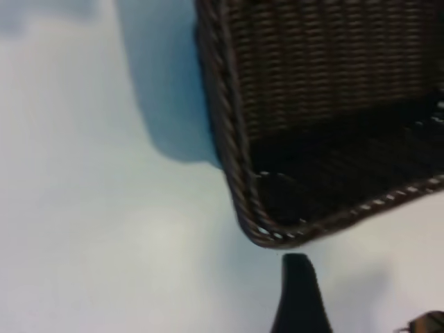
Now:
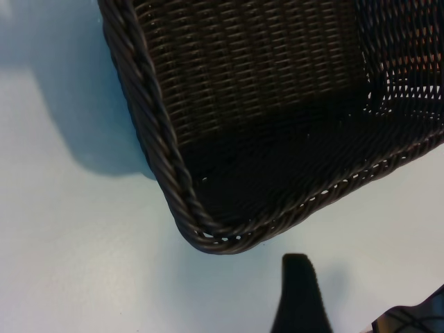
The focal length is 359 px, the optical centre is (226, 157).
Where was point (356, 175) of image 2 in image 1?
[415, 189]
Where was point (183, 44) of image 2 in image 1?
[262, 45]
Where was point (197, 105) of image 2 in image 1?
[268, 104]
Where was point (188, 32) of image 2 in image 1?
[268, 34]
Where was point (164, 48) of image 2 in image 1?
[245, 49]
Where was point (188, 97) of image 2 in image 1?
[261, 95]
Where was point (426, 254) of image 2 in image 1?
out of view
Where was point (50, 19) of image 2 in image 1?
[149, 18]
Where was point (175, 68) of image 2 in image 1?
[253, 68]
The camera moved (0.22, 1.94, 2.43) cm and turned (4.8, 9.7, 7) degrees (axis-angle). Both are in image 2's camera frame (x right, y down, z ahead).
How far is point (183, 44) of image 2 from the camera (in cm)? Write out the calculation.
Same point in image 1: (262, 45)
Lens distortion: small
Corrected for the turn = (262, 45) rotated by (-4.8, -9.7, -7) degrees = (189, 77)
Shift in y = 77 - 44 = 33 px
Pixels from centre = 77 - 157 = -80 px
Depth = (focal length * move down - pixels from centre * move ahead) / shift = (359 * 1.94 - (-80) * 2.43) / 33 = (696.46 - (-194.4)) / 33 = 890.86 / 33 = 27.0 cm
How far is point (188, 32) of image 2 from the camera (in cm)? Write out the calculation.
Same point in image 1: (268, 34)
Lens distortion: small
Corrected for the turn = (268, 34) rotated by (-4.8, -9.7, -7) degrees = (194, 67)
Shift in y = 67 - 32 = 35 px
Pixels from centre = 67 - 157 = -90 px
Depth = (focal length * move down - pixels from centre * move ahead) / shift = (359 * 1.94 - (-90) * 2.43) / 35 = (696.46 - (-218.7)) / 35 = 915.16 / 35 = 26.1 cm
